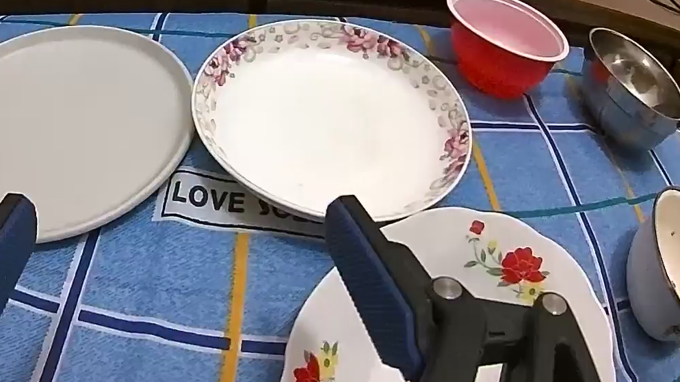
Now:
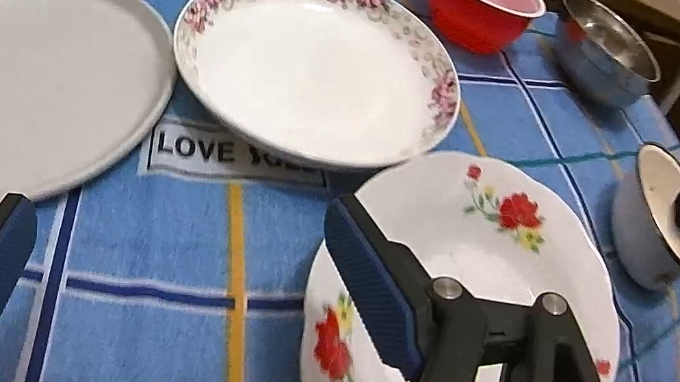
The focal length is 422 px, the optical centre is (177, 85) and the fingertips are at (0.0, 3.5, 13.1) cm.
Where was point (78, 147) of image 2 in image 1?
[100, 190]
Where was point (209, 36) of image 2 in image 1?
[229, 88]
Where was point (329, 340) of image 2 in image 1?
out of view
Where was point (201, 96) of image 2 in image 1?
[215, 148]
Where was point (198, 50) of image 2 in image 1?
[216, 103]
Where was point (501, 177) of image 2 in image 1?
[506, 231]
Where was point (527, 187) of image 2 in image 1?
[533, 241]
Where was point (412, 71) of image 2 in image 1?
[427, 121]
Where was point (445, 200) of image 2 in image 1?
[443, 255]
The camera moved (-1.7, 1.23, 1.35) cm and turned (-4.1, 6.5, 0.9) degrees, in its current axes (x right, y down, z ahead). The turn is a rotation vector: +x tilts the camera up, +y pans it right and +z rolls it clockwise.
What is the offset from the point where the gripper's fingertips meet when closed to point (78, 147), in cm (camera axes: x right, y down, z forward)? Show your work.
Match in image 1: (100, 190)
Lens distortion: small
Corrected for the turn = (100, 190) rotated by (4.1, -6.5, -0.9) degrees = (52, 162)
Parallax in x = 52 − 78 = -26 px
Pixels from centre = 52 − 177 = -125 px
Depth = (focal length × move right − pixels from centre × move ahead) ÷ parallax = (422 × (-1.7) − (-125) × 1.35) ÷ (-26) = (-717.4 − (-168.75)) ÷ (-26) = -548.65 ÷ (-26) = 21.1 cm
Right of the camera ≈ -5.1 cm
Down from the camera ≈ 3.2 cm
Offset = (right, down, depth) − fingertips = (-5.1, 3.2, 21.1) − (0.0, 3.5, 13.1) = (-5.1, -0.3, 8.0) cm
Would the fingertips close on that exact spot? no
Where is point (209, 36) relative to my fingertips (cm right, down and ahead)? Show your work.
Match in image 1: (229, 88)
Lens distortion: small
Corrected for the turn = (229, 88) rotated by (4.1, -6.5, -0.9) degrees = (181, 57)
Parallax in x = 181 − 209 = -28 px
Pixels from centre = 181 − 177 = 4 px
Depth = (focal length × move right − pixels from centre × move ahead) ÷ parallax = (422 × (-1.7) − 4 × 1.35) ÷ (-28) = (-717.4 − 5.4) ÷ (-28) = -722.8 ÷ (-28) = 25.8 cm
Right of the camera = (x − centre x) × depth ÷ focal length = (209 − 177) × 25.8 ÷ 422 = 2.0 cm
Down from the camera = (y − centre y) × depth ÷ focal length = (36 − 85) × 25.8 ÷ 422 = -3.0 cm
Offset = (right, down, depth) − fingertips = (2.0, -3.0, 25.8) − (0.0, 3.5, 13.1) = (2.0, -6.5, 12.7) cm
Would the fingertips close on that exact spot? no
